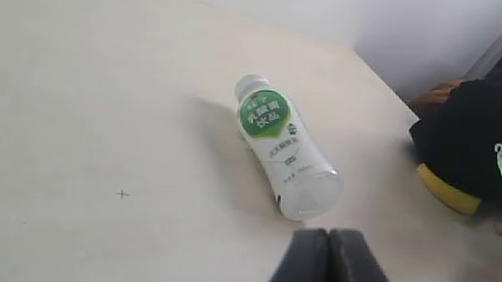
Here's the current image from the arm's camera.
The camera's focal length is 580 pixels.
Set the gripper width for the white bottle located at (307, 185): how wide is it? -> It measures about 5.3 centimetres.
